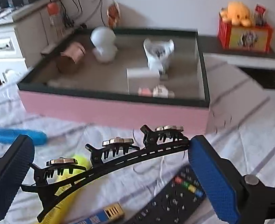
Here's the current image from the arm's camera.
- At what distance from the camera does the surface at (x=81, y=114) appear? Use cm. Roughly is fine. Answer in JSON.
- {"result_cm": 29}
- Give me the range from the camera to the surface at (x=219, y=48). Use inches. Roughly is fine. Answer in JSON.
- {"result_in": 45}
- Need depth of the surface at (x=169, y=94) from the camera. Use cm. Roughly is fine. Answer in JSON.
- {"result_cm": 30}
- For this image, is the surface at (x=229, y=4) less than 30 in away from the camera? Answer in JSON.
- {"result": false}
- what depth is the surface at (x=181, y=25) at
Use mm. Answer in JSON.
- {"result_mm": 1277}
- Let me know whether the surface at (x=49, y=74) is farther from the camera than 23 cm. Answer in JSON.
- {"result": true}
